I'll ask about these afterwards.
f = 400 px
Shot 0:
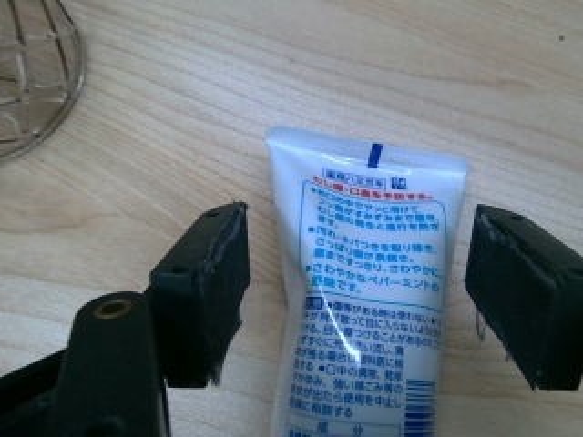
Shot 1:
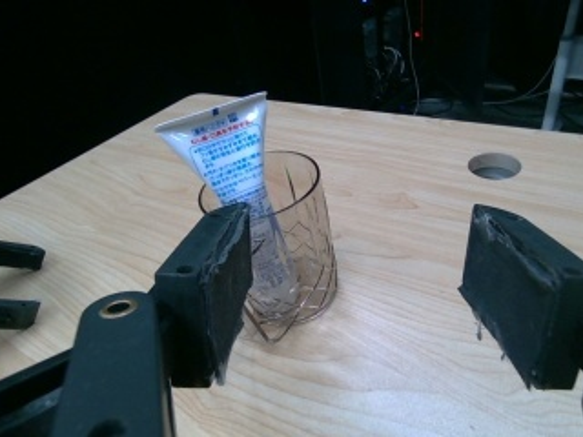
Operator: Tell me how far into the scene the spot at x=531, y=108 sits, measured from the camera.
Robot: 168.5 centimeters.
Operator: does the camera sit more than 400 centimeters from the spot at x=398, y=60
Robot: No.
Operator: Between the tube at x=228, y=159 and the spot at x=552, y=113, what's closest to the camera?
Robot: The tube at x=228, y=159.
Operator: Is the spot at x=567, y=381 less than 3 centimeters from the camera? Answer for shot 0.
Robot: No.
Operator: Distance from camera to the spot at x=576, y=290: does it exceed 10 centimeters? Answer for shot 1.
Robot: No.
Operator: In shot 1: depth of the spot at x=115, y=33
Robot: 100.1 centimeters.
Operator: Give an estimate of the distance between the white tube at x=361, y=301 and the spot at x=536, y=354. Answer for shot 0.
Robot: 3.7 centimeters.
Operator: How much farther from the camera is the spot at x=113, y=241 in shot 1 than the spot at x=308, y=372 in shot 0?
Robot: 33.1 centimeters.
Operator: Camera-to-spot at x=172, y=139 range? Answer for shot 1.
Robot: 21.2 centimeters.
